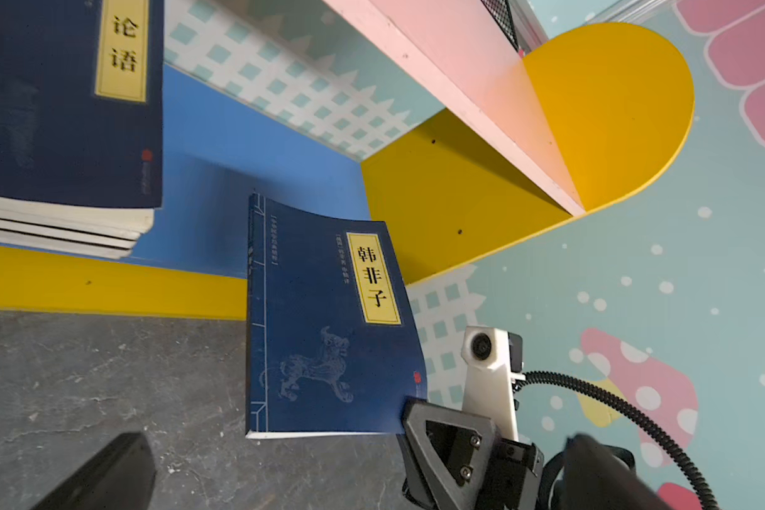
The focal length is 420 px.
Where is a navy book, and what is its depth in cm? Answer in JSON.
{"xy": [335, 358], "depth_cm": 28.0}
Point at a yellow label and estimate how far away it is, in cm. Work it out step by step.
Pixel: (376, 295)
Edges: (363, 233), (383, 323)
Size in the image = √((383 - 363)² + (323 - 233)²) = 92 px
Real size ≈ 7.8 cm
Distance = focal length × real size / size in the image = 420 × 7.8 / 92 = 35.6 cm
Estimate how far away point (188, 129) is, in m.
0.418
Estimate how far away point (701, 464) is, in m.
0.586
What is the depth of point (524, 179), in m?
0.486
